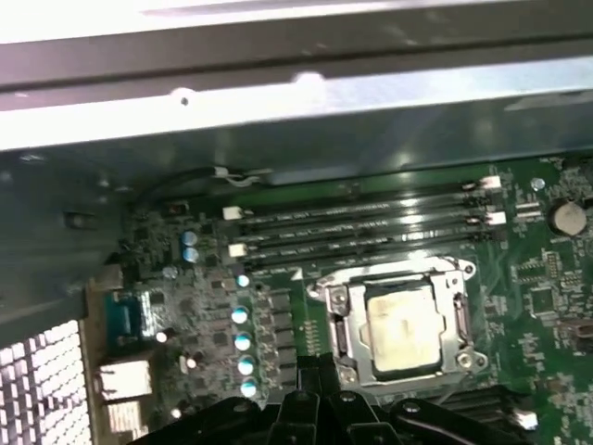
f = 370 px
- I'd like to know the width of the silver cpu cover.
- 8.1 centimetres
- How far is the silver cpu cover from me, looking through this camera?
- 21.0 centimetres
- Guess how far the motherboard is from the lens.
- 21.3 centimetres
